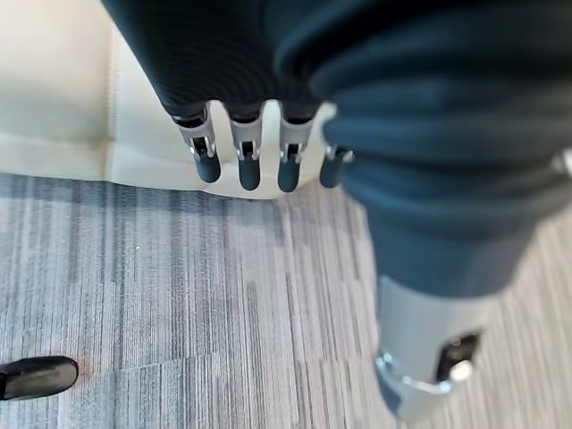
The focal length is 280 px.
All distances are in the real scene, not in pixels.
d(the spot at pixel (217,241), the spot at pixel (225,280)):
9.6 centimetres.
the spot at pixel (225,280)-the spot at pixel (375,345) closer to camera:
The spot at pixel (225,280).
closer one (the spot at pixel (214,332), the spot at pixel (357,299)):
The spot at pixel (214,332).
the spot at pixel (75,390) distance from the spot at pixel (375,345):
78.1 centimetres.
